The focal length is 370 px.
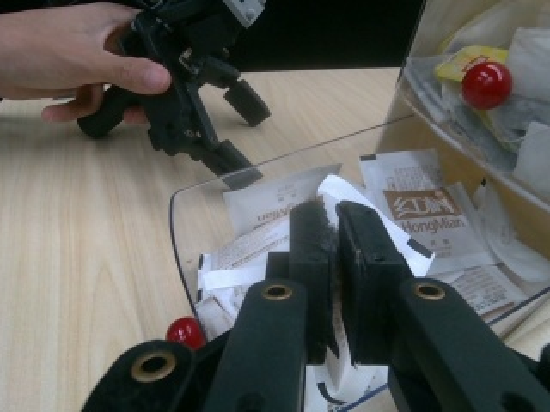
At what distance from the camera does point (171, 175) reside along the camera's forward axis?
28.3cm

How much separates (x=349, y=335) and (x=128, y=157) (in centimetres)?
25.5

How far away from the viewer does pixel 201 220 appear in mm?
198

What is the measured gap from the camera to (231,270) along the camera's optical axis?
0.16m

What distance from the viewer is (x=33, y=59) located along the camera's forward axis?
225mm

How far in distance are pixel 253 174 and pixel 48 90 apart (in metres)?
0.15

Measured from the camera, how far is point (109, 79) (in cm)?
22.7

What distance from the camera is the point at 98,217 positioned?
24.6 cm

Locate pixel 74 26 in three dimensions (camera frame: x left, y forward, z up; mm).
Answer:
(120, 230, 108)

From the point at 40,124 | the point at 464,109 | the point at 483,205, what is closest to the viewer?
the point at 464,109

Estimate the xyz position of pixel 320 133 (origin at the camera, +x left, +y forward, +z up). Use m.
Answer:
(-0.044, 0.356, 0.070)

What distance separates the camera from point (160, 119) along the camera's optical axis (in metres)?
0.23

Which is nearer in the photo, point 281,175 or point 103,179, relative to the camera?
point 281,175

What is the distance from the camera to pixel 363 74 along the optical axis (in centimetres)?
47.3

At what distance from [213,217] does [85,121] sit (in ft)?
0.51

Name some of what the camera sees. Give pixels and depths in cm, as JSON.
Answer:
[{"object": "thin sachet", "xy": [327, 189], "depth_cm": 11.6}]

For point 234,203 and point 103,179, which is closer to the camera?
point 234,203

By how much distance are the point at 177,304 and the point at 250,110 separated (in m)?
0.20
